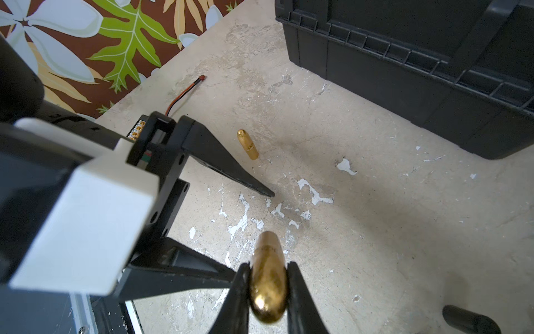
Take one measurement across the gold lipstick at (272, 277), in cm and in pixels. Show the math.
Real size ~ 1.5 cm
Endpoints: (250, 277), (287, 277)
Apparent size = 287 - 250 = 37 px
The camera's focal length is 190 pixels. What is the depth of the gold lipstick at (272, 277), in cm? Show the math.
Distance = focal length * real size / apparent size = 190 * 1.5 / 37 = 7.7 cm
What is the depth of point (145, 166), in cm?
12.2
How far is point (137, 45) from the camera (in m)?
0.523
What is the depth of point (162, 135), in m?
0.129
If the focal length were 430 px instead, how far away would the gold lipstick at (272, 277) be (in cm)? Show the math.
Distance = focal length * real size / apparent size = 430 * 1.5 / 37 = 17.4 cm
